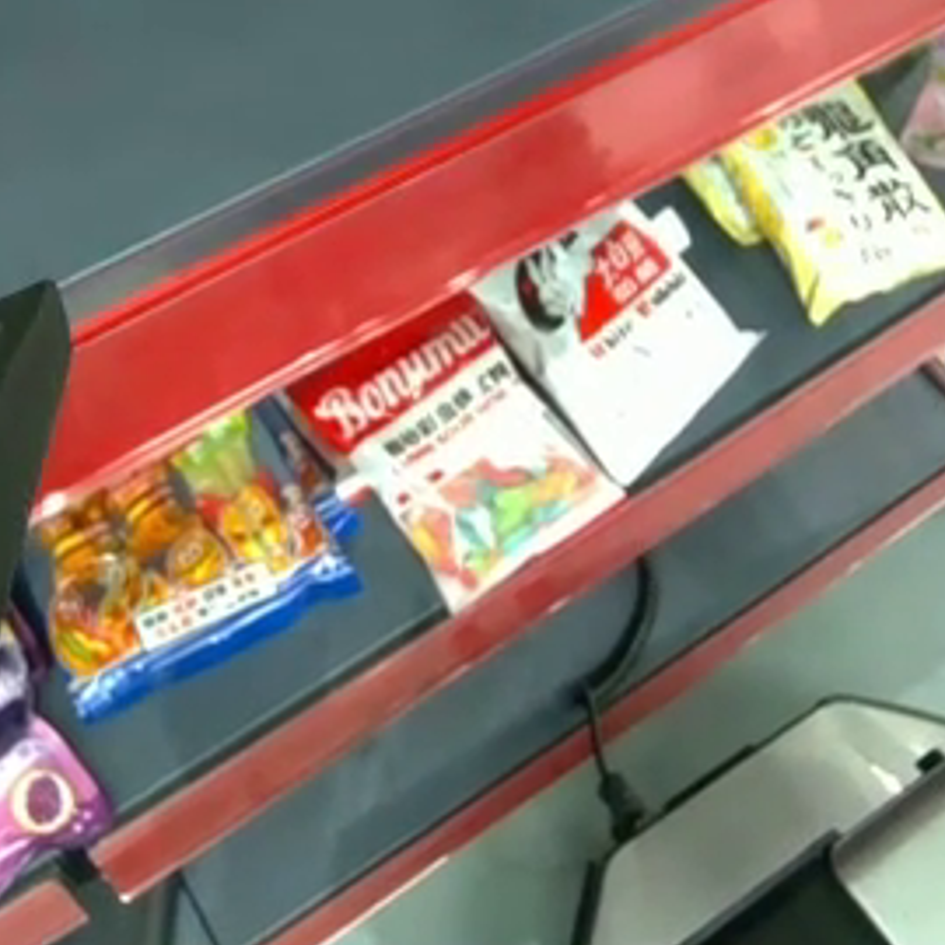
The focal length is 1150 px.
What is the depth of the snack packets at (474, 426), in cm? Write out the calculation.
Physical size ≈ 10.9 cm
Edge pixels: (383, 498), (527, 386)
Apparent size = √((527 − 383)² + (498 − 386)²) = 182 px
Distance = focal length × physical size / apparent size = 1150 × 10.9 / 182 = 68.9 cm
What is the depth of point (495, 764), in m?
1.03
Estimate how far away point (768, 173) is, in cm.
78.3
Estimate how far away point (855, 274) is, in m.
0.76
